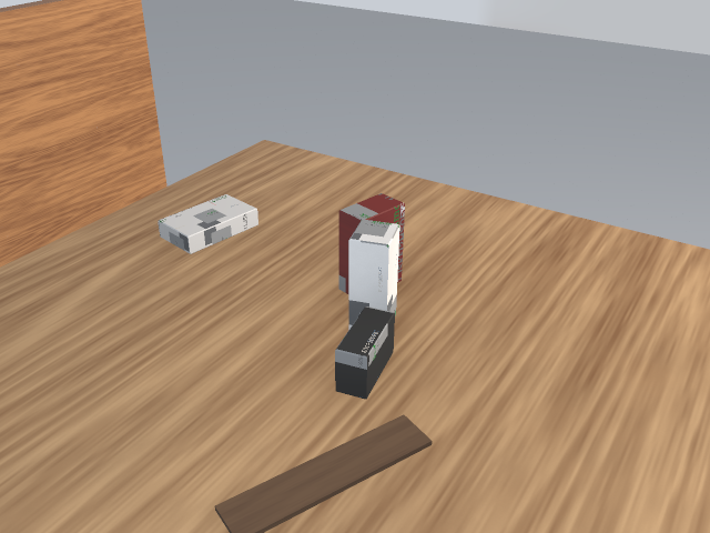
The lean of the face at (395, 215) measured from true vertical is 0 deg.
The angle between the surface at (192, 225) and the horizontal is 0 deg.
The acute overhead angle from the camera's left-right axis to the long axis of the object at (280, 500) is 34 deg.
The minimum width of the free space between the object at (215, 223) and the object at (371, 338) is 0.20m.
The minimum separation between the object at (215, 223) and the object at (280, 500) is 0.27m.
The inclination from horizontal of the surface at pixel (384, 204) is 2 deg.
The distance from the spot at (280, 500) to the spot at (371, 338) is 0.12m.
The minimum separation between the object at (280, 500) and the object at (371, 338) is 0.03m.
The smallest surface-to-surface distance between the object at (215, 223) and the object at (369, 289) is 0.17m.
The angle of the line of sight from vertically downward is 59 deg.
